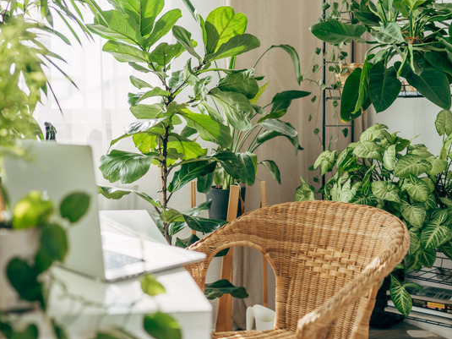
Q: What's the camera depth reading for the laptop, in feet?
A: approx. 3.8 ft
Q: I need to know which of the black pot on shelf at [382, 303] and the plant on top shelf at [406, 50] is farther from the camera.
A: the black pot on shelf
Q: What's the depth of the surface at [85, 235] in this frame, in feet?
A: approx. 3.8 ft
Q: Please determine how far apart the black pot on shelf at [382, 303] and the plant on top shelf at [406, 50] are. [feet]
A: approx. 2.9 ft
Q: Looking at this photo, what's the depth of the book on shelf at [441, 313], in feet?
A: approx. 7.4 ft
Q: Checking: how far is the surface at [233, 30] from my camera right now, in feet?
A: approx. 6.4 ft
Q: Need the camera-distance difference: the surface at [361, 194] minus the surface at [191, 166]. [feet]
A: approx. 1.0 ft
